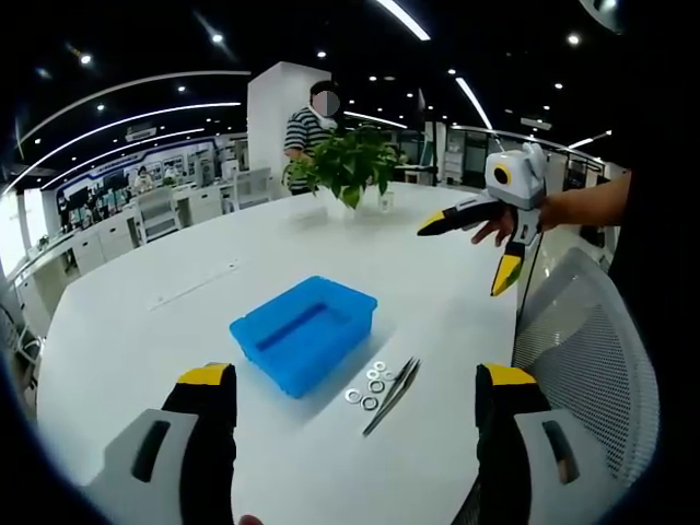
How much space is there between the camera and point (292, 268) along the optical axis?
1.646 feet

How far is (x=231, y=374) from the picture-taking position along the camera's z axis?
0.297 ft

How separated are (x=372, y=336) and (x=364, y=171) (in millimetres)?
543

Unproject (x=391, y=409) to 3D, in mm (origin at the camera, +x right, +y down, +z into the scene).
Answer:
(39, 158, 212)

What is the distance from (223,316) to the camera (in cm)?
34.5

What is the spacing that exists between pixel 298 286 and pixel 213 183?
10.311 feet

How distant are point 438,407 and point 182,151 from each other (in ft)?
20.392

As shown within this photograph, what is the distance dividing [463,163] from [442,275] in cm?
621.7

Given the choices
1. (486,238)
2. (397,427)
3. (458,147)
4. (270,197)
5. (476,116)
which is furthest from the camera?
(458,147)

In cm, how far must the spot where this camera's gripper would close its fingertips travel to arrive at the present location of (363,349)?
19.1

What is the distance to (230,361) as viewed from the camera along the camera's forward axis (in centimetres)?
26.3

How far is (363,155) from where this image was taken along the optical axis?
0.672 metres

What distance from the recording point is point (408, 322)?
0.346 meters

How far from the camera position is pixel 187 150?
3928 mm

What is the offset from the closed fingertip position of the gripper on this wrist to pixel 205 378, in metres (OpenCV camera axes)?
(-0.070, -0.007, -0.038)

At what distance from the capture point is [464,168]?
5.384 meters

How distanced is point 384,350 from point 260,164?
359.3 cm

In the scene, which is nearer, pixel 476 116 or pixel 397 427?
pixel 397 427

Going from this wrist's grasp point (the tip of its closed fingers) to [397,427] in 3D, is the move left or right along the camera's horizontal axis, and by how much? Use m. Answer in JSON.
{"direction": "right", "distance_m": 0.041}

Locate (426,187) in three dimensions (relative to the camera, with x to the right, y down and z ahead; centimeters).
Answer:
(55.5, -59.4, 167.9)

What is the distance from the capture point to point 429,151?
71.43 inches

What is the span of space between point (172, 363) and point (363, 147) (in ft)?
2.510

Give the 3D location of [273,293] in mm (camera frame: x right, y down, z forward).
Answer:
(-152, 56, 413)

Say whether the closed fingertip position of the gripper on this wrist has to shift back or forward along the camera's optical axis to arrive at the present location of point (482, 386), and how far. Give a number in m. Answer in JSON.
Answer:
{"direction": "back", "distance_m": 0.034}

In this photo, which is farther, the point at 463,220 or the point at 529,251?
the point at 463,220

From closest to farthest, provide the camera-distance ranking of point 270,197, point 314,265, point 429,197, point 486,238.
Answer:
point 314,265 → point 486,238 → point 429,197 → point 270,197

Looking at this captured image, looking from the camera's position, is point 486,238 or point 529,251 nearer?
point 529,251
